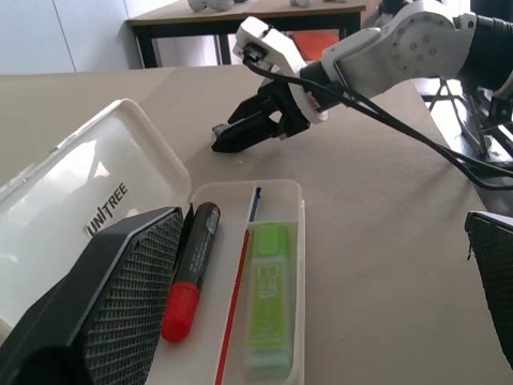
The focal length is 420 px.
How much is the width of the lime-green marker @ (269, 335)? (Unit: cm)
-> 2.4 centimeters
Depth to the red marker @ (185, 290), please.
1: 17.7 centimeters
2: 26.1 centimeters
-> 2
